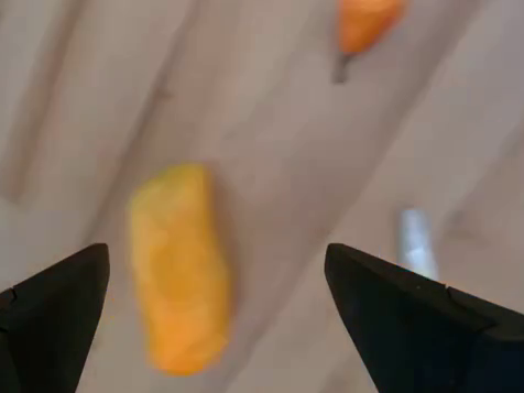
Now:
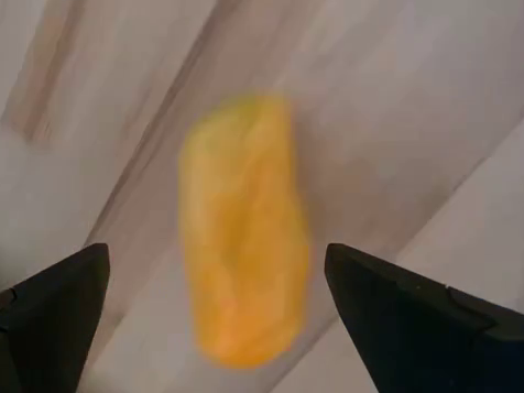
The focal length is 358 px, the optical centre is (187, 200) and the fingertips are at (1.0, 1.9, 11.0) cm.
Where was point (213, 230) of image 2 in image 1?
[151, 272]
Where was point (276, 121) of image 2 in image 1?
[195, 186]
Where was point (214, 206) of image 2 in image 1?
[150, 256]
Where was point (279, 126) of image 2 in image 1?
[197, 189]
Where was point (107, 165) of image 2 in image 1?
[75, 221]
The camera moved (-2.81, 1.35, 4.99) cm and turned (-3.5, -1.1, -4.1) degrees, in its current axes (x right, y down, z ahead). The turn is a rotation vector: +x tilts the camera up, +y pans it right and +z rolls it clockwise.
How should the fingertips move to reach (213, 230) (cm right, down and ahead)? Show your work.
Match in image 1: (151, 272)
Lens distortion: small
With the camera's turn undone = (151, 272) rotated by (3.5, 1.1, 4.1) degrees = (154, 247)
Parallax in x = 154 - 213 = -59 px
Pixels from centre = 154 - 187 = -33 px
Depth = (focal length * move right - pixels from centre * move ahead) / parallax = (358 * (-2.81) - (-33) * 4.99) / (-59) = (-1005.98 - (-164.67)) / (-59) = -841.31 / (-59) = 14.3 cm
Right of the camera = (x - centre x) * depth / focal length = (213 - 187) * 14.3 / 358 = 1.0 cm
Down from the camera = (y - centre y) * depth / focal length = (230 - 200) * 14.3 / 358 = 1.2 cm
From the fingertips = (right, down, depth) - fingertips = (1.0, 1.2, 14.3) - (1.0, 1.9, 11.0) = (0.0, -0.7, 3.3) cm
Would the fingertips close on that exact spot? no
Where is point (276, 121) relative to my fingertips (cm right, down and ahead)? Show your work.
Match in image 1: (195, 186)
Lens distortion: small
With the camera's turn undone = (195, 186) rotated by (3.5, 1.1, 4.1) degrees = (204, 165)
Parallax in x = 204 - 276 = -72 px
Pixels from centre = 204 - 187 = 17 px
Depth = (focal length * move right - pixels from centre * move ahead) / parallax = (358 * (-2.81) - 17 * 4.99) / (-72) = (-1005.98 - 84.83) / (-72) = -1090.81 / (-72) = 15.2 cm
Right of the camera = (x - centre x) * depth / focal length = (276 - 187) * 15.2 / 358 = 3.8 cm
Down from the camera = (y - centre y) * depth / focal length = (121 - 200) * 15.2 / 358 = -3.4 cm
From the fingertips = (right, down, depth) - fingertips = (3.8, -3.4, 15.2) - (1.0, 1.9, 11.0) = (2.8, -5.3, 4.2) cm
Would the fingertips close on that exact spot? no
